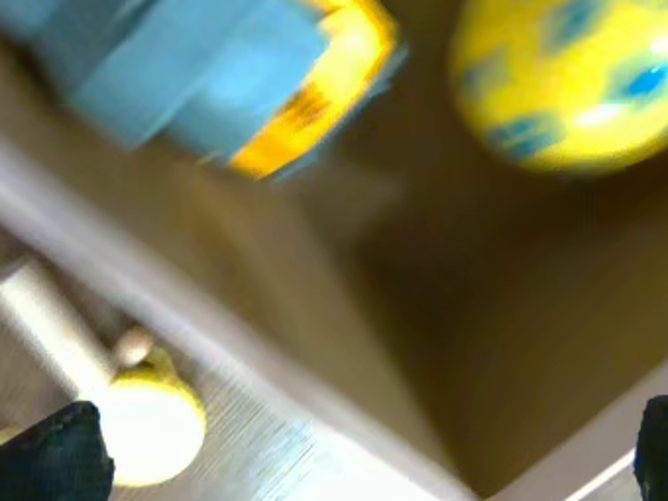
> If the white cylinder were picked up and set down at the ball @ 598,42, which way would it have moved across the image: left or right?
right
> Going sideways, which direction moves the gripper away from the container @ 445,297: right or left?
left
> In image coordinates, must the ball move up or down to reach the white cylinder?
down
